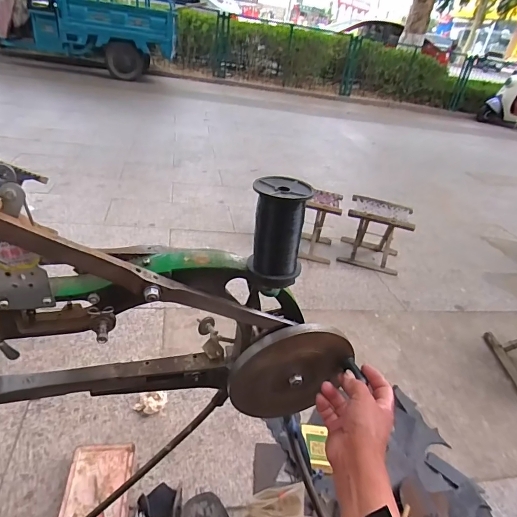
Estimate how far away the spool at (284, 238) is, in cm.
39.1
